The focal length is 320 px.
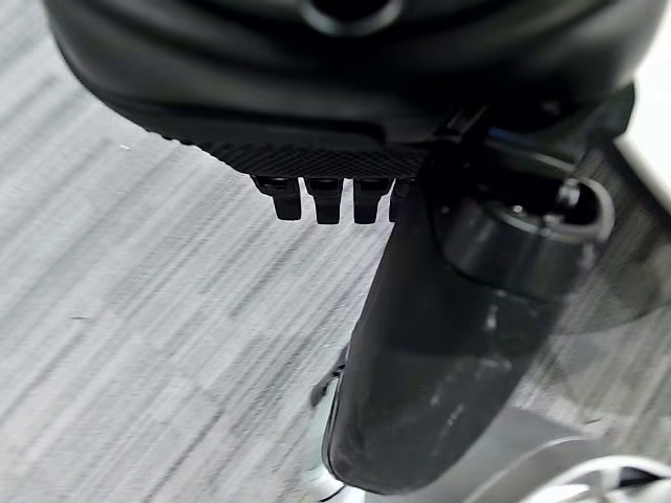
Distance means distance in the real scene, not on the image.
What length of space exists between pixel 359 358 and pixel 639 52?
7.3 centimetres

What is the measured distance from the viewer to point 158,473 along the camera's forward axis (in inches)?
20.86

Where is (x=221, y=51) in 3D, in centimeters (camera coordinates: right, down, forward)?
(-1.8, -3.0, 4.4)

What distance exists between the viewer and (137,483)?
1.725 ft

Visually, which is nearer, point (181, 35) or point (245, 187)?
point (181, 35)

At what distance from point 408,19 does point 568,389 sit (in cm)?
72.6

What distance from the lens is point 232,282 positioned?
0.59 meters

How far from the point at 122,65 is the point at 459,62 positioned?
0.165 ft

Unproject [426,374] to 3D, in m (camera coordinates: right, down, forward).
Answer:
(0.015, 0.022, 0.063)

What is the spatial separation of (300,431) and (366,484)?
51.9 centimetres

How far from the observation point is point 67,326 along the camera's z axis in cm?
56.2

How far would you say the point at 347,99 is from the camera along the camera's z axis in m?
0.05

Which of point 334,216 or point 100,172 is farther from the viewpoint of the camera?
point 100,172

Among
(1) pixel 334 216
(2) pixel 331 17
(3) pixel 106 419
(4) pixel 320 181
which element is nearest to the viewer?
(2) pixel 331 17

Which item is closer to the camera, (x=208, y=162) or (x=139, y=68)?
(x=139, y=68)

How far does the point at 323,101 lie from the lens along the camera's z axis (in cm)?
5.0

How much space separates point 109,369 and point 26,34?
778 millimetres

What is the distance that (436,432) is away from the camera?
0.07 metres

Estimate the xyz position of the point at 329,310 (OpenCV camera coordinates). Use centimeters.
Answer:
(-4.2, 8.5, 58.8)

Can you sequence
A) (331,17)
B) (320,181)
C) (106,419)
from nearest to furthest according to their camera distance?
(331,17), (320,181), (106,419)

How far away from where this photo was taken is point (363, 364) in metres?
0.07

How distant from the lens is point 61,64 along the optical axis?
2.183 ft

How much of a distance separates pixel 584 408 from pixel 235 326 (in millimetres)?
658
